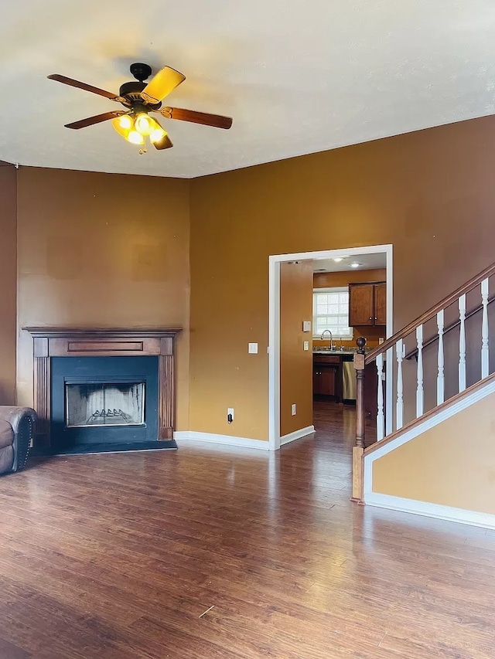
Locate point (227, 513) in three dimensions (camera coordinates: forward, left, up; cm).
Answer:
(329, 15, -132)

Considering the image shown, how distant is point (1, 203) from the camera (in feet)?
16.3

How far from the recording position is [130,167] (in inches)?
201

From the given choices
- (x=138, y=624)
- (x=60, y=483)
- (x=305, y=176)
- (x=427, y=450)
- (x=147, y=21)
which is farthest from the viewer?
(x=305, y=176)

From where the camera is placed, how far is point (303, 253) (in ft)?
15.8

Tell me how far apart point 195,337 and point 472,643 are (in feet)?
13.5

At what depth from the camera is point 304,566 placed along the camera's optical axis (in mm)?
2543

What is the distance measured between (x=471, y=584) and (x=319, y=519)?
3.43ft

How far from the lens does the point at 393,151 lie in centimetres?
425

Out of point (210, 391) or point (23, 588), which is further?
point (210, 391)

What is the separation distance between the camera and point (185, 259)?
5.52 meters

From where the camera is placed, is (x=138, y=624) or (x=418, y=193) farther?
(x=418, y=193)

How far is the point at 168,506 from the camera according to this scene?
3.42 meters

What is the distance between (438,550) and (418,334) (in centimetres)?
143

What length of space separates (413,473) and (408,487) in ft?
0.38

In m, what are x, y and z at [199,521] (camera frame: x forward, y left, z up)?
(3.15, 0.33, -1.32)

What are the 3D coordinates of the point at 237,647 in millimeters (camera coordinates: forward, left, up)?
(1886, 43, -1315)

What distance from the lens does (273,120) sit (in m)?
3.95

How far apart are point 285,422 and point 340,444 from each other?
0.68 meters

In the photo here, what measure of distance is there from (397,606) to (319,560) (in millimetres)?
523

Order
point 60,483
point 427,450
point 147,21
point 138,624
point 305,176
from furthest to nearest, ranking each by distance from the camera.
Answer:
point 305,176, point 60,483, point 427,450, point 147,21, point 138,624

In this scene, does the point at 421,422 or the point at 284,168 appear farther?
the point at 284,168

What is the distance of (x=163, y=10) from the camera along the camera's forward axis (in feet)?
8.37
